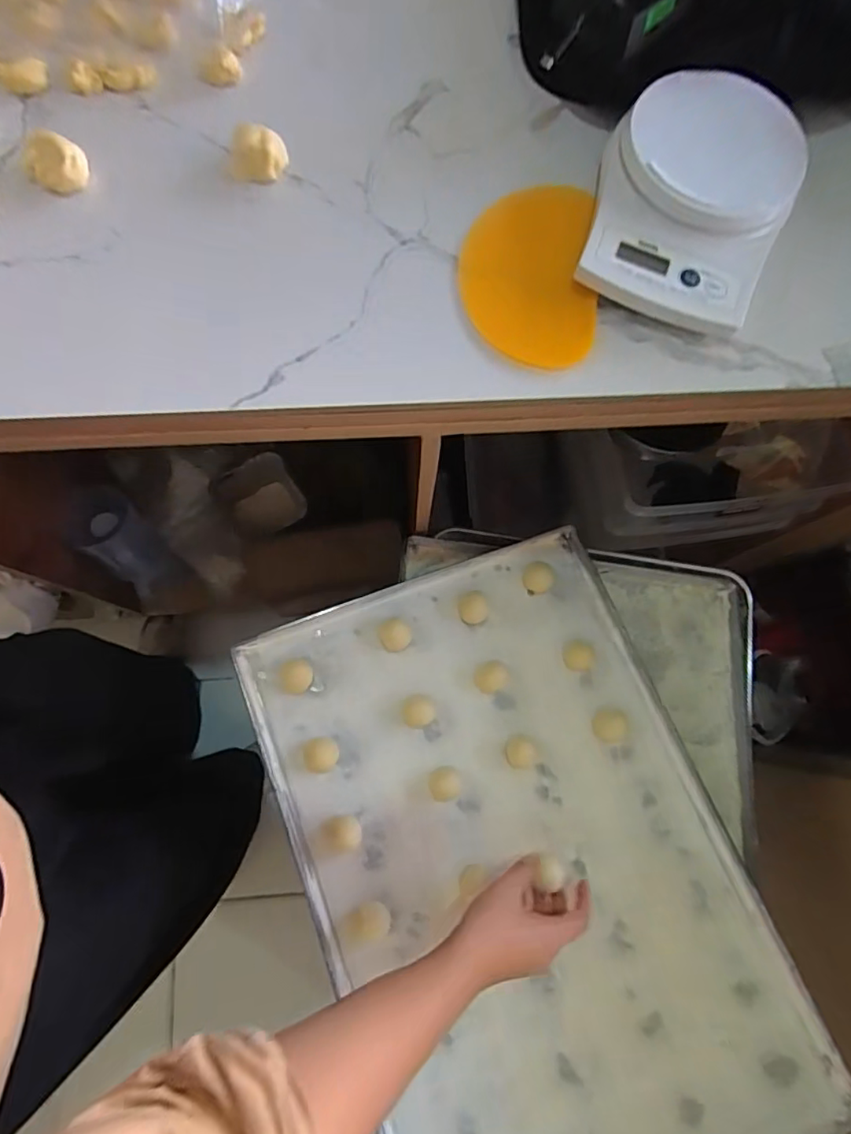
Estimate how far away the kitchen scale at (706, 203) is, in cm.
40.5
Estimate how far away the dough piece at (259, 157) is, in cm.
41.5
